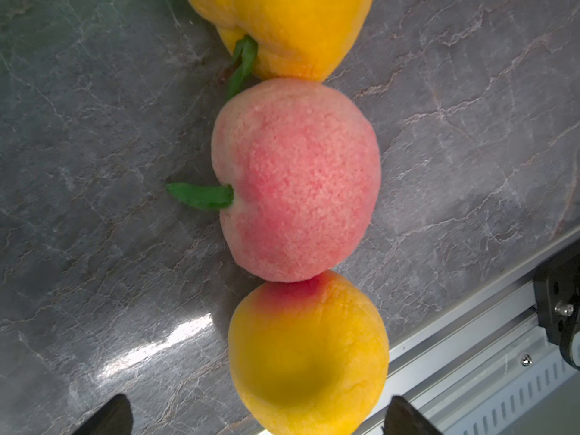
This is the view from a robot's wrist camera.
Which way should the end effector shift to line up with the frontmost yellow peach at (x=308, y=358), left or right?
For the frontmost yellow peach at (x=308, y=358), it's right.
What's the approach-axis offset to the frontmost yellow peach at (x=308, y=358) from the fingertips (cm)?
2.0 cm forward.
